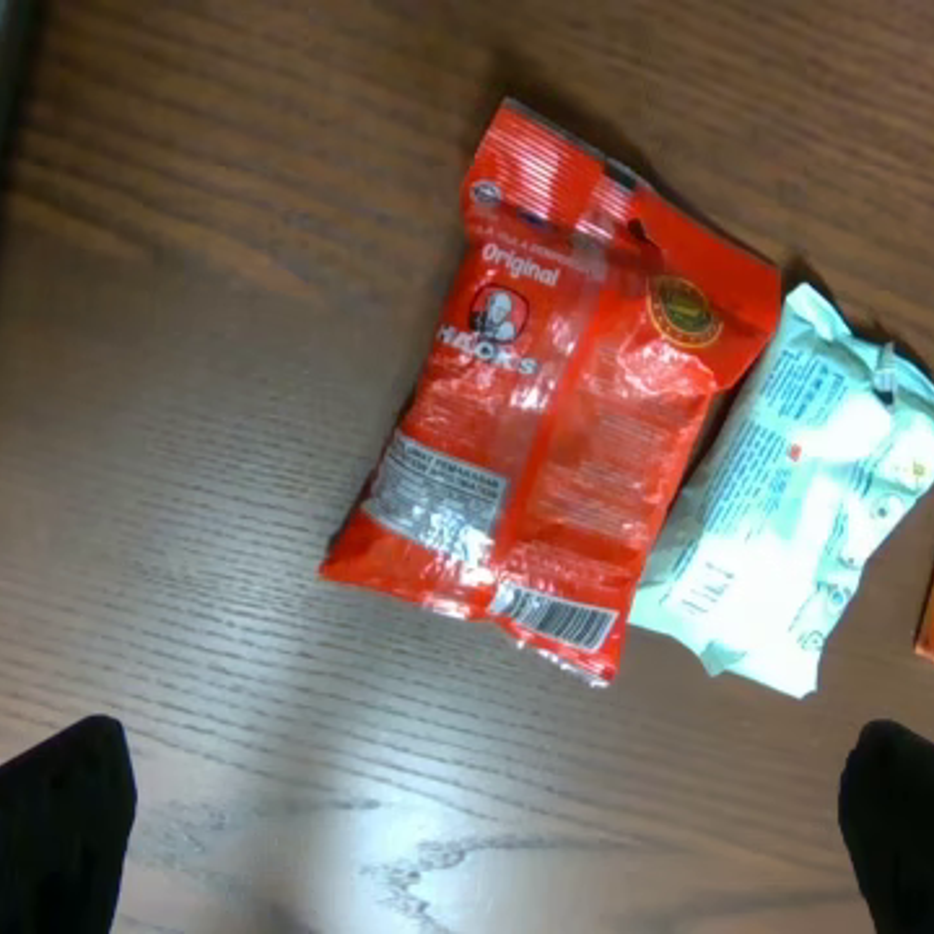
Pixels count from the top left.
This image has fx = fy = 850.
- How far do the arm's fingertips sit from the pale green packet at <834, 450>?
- 22.8 cm
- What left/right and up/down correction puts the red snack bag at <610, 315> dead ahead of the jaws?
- right by 4.1 cm, then up by 0.0 cm
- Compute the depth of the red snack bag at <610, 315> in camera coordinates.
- 26.0 cm
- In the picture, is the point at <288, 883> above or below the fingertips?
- below
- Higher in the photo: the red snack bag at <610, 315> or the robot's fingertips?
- the red snack bag at <610, 315>
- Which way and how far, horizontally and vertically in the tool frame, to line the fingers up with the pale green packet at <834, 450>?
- right by 12.0 cm, then down by 4.8 cm
